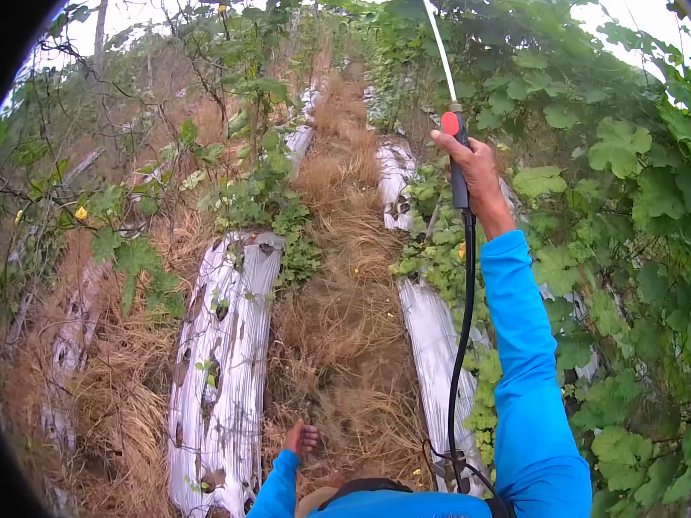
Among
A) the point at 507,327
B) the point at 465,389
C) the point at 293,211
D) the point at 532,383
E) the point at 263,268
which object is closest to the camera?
the point at 532,383

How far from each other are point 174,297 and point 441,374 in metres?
1.402

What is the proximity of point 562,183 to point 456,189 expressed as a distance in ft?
2.601

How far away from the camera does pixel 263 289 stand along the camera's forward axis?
63.83 inches

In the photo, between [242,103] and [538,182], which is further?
[242,103]

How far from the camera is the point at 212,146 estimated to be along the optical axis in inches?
34.78

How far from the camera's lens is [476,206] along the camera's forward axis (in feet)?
1.076

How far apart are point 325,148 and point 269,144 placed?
1.759m

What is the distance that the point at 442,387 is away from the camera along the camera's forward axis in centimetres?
133.6

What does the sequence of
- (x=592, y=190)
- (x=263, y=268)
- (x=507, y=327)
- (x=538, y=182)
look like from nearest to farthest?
(x=507, y=327)
(x=592, y=190)
(x=538, y=182)
(x=263, y=268)

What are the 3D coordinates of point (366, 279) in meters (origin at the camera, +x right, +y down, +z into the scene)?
(0.157, 0.149, 1.932)

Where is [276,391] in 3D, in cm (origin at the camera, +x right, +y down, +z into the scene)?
(-39.7, 72.2, 130.6)

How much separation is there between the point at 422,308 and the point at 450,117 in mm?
1562

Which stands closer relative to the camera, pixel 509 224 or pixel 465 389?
pixel 509 224

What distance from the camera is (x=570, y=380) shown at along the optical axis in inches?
56.76

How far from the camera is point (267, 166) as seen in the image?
1.694m

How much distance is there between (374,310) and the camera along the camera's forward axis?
68.10 inches

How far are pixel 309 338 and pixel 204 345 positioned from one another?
62.5cm

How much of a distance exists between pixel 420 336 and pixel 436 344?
0.134 m

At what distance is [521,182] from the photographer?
0.870 metres

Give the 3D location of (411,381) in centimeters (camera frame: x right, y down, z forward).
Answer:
(39.1, 74.9, 145.6)

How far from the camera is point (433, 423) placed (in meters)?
1.234

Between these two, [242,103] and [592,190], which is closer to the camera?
[592,190]
